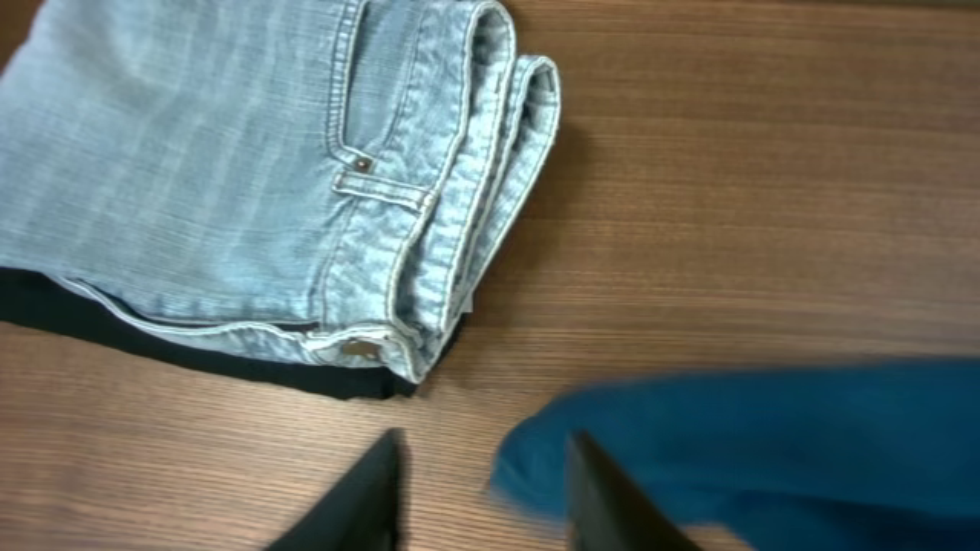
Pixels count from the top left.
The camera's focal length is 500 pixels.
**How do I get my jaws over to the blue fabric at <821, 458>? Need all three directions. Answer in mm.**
177 mm to the right / 130 mm down / 123 mm forward

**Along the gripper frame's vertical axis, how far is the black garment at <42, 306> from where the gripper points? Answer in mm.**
68 mm down

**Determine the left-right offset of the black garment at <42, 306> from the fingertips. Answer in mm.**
258 mm to the left

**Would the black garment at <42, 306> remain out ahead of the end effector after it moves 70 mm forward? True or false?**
true

